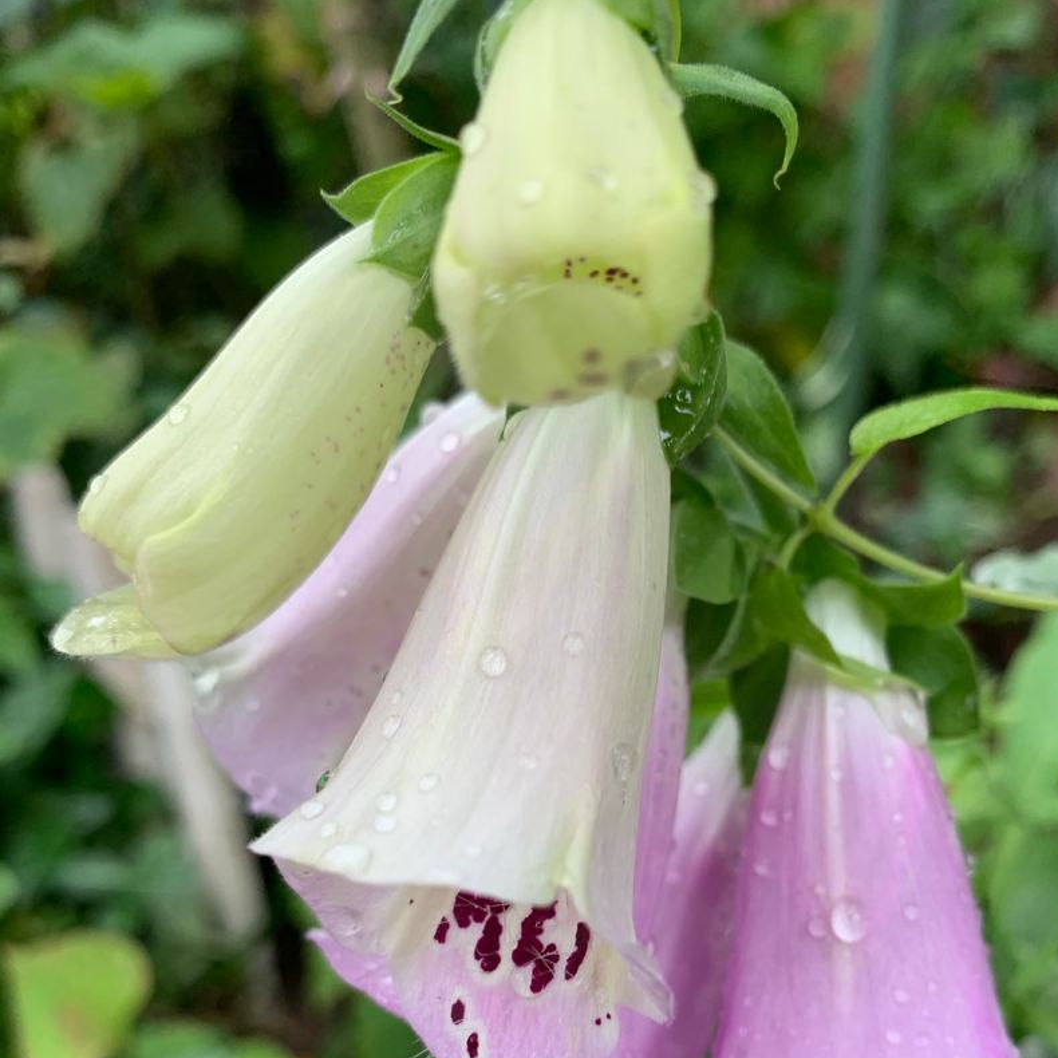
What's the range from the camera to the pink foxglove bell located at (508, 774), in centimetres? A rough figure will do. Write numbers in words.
twelve centimetres
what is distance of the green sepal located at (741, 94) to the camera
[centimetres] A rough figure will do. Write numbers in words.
thirteen centimetres
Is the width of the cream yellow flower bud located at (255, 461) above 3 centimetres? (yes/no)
no
